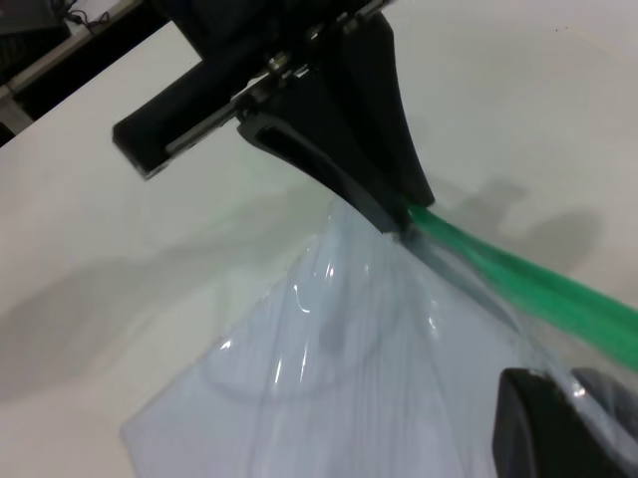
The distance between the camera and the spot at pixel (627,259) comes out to 12.0 inches.
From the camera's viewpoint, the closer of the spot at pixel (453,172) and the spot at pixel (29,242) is the spot at pixel (453,172).
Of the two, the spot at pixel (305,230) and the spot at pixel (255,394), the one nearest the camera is the spot at pixel (255,394).
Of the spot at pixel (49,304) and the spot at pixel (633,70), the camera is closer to the spot at pixel (633,70).
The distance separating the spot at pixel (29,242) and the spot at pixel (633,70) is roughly 20.4 inches.
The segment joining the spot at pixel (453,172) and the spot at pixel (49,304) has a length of 13.3 inches.
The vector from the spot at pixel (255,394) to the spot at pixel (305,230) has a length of 4.8 inches.
